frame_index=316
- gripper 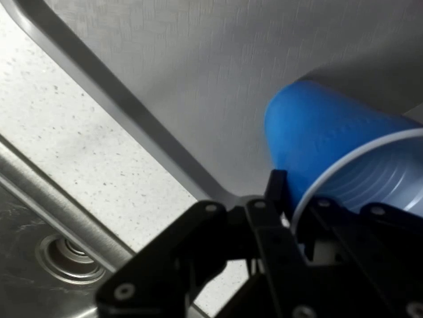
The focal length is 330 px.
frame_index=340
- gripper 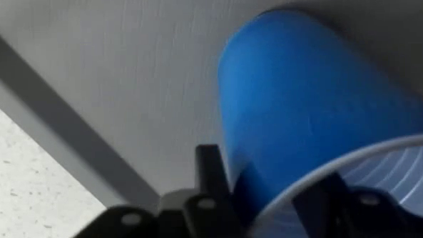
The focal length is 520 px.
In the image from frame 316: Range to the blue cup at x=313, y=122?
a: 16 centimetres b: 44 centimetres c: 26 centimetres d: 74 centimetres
a: 16 centimetres
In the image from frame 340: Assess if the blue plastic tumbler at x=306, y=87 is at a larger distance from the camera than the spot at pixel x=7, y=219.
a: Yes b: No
b: No
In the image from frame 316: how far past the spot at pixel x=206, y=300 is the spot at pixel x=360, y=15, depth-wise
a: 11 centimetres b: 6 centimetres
a: 11 centimetres
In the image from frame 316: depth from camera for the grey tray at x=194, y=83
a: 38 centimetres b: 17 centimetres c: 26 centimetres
c: 26 centimetres
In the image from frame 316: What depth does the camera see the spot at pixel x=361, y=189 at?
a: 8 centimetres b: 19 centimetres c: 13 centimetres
b: 19 centimetres
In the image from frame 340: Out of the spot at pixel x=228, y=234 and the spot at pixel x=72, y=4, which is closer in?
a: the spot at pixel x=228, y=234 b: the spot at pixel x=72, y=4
a: the spot at pixel x=228, y=234
